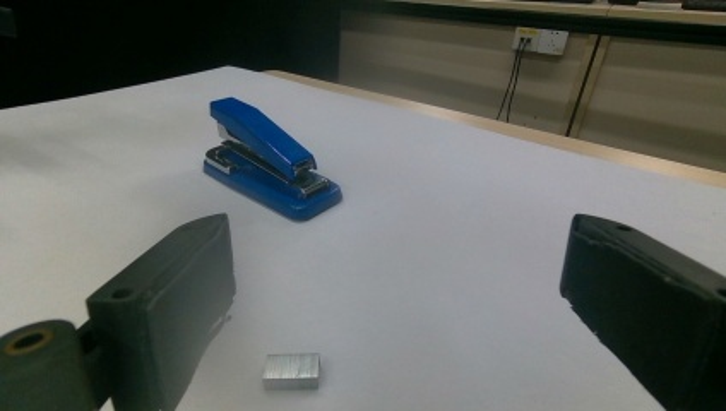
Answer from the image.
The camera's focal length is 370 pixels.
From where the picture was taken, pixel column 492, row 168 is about 0.347 m away.
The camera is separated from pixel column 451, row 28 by 1.419 m.
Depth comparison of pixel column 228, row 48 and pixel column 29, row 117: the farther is pixel column 228, row 48.
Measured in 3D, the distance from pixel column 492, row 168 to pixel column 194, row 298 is 0.320 m.
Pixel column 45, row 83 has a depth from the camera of 0.727 m.
